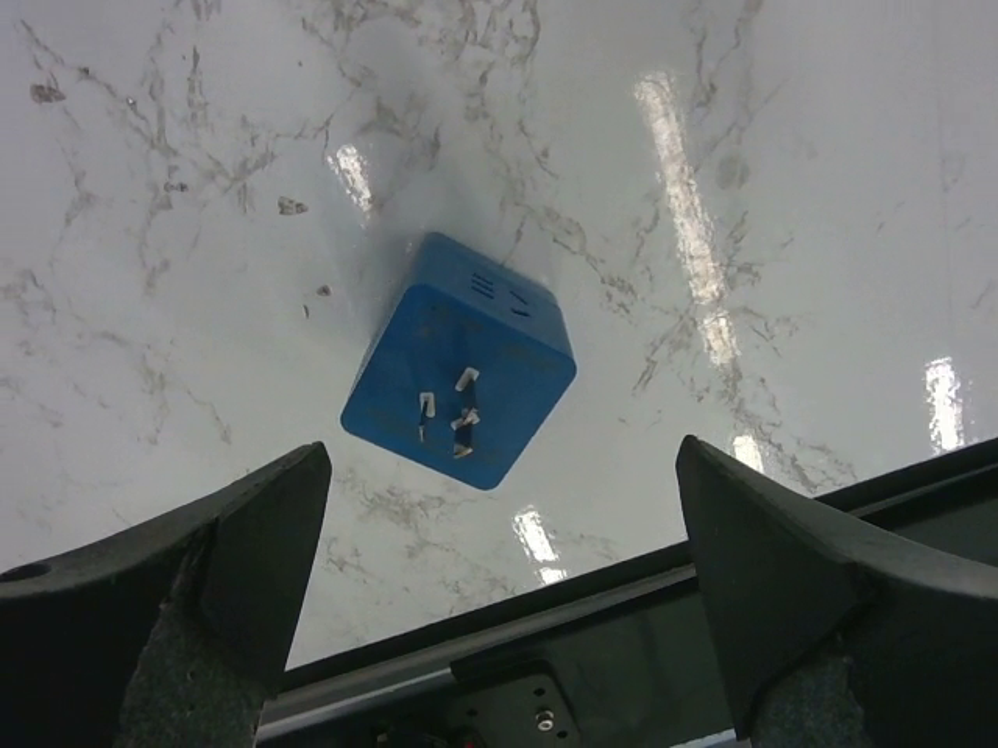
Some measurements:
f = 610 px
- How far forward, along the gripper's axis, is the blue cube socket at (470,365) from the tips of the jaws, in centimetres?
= 4.4
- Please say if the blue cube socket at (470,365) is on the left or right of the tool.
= left
